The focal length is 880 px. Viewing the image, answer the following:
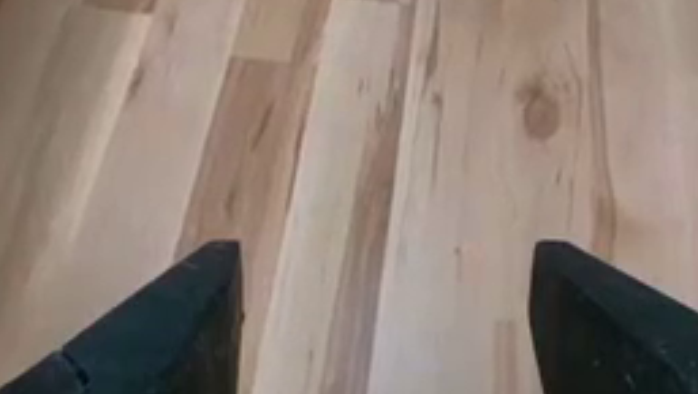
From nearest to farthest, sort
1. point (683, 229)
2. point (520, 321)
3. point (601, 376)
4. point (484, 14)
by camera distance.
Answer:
point (601, 376), point (520, 321), point (683, 229), point (484, 14)

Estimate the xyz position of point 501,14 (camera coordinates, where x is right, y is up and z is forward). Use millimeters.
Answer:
(79, 95, 456)

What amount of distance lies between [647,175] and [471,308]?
0.11 m

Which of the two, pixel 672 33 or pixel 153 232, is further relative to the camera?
pixel 672 33

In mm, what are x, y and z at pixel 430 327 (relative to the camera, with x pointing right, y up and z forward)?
(33, -52, 365)

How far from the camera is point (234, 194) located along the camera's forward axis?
39.1cm

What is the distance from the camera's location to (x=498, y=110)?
16.71 inches

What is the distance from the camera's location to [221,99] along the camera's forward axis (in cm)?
41.8

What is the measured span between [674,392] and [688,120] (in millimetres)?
382

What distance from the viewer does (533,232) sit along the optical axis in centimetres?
39.1

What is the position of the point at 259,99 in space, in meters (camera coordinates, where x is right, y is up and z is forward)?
(-0.043, 0.047, 0.419)

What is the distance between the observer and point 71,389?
68 millimetres

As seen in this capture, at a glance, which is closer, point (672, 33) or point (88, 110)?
point (88, 110)

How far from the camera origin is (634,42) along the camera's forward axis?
452 millimetres

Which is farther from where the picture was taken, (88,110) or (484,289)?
(88,110)

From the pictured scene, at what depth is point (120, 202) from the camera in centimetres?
38.6

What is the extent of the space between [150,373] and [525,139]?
0.36 metres

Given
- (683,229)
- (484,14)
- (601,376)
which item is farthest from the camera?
(484,14)

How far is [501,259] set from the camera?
15.09 inches

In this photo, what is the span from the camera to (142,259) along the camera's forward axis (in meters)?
0.37

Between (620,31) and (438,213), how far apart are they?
151mm

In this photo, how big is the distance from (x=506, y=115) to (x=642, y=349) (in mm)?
351

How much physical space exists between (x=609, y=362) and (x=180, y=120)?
34.5 centimetres
